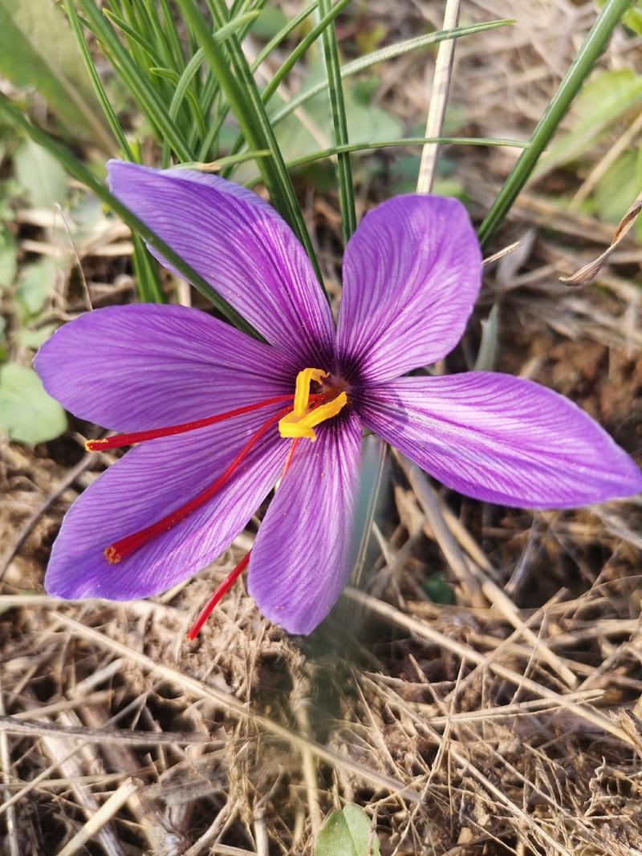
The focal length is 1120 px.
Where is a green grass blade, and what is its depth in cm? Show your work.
Position in the image: (357, 150)
Opposite edges: (180, 165), (526, 142)
Size in pixels = √((526 - 180)² + (165 - 142)²) = 347 px
Physical size ≈ 4.4 cm
Depth = focal length · physical size / size in pixels = 1120 · 4.4 / 347 = 14.2 cm
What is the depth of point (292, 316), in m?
0.148
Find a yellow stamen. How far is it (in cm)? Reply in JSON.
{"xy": [303, 410], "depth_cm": 14.4}
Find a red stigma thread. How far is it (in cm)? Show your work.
Position in the image: (179, 428)
Opposite edges: (87, 448), (292, 399)
Size in pixels = √((292 - 87)² + (448 - 399)²) = 211 px
Physical size ≈ 2.6 cm
Depth = focal length · physical size / size in pixels = 1120 · 2.6 / 211 = 13.8 cm
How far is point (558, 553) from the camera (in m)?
0.183
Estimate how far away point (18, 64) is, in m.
0.186
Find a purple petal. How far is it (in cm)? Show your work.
Position in the image: (156, 367)
Opposite edges: (34, 364), (295, 369)
Size in pixels = √((295 - 34)² + (369 - 364)²) = 261 px
Physical size ≈ 3.3 cm
Depth = focal length · physical size / size in pixels = 1120 · 3.3 / 261 = 14.2 cm
